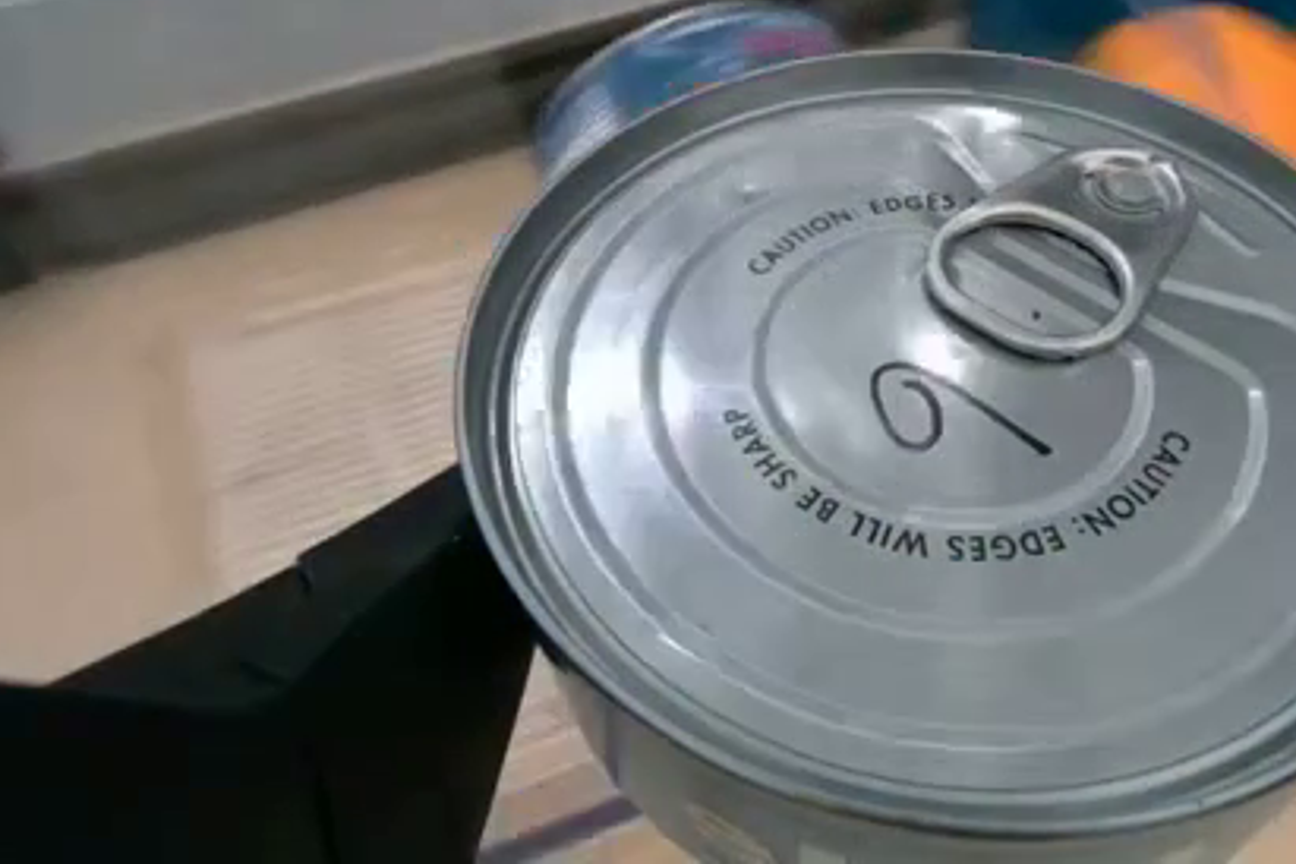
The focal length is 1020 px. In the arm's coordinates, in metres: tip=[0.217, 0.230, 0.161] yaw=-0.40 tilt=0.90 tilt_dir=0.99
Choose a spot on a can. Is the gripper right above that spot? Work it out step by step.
Can: at (979, 439)
Where the gripper would land: (898, 482)
Gap right in the picture ≈ -0.003 m
Gap up in the picture ≈ -0.009 m (measured in the arm's xy plane; from this camera angle, the point appears above the landing spot)
Picture right, in the arm's axes = (cos(yaw), sin(yaw)) = (cos(-0.40), sin(-0.40)) = (0.921, -0.389)
Picture up, in the arm's axes = (-sin(yaw), cos(yaw)) = (0.389, 0.921)
Move = gap right * picture right + gap up * picture up = -0.003 * (0.921, -0.389) + (-0.009) * (0.389, 0.921) = (-0.006, -0.007) m
Goal = tip + move = (0.217, 0.230) + (-0.006, -0.007) = (0.211, 0.223) m
Length of the move = sqrt((-0.006)^2 + (-0.007)^2) = 0.009 m
Lined up (within 0.02 m)? 0.009 < 0.02, so yes
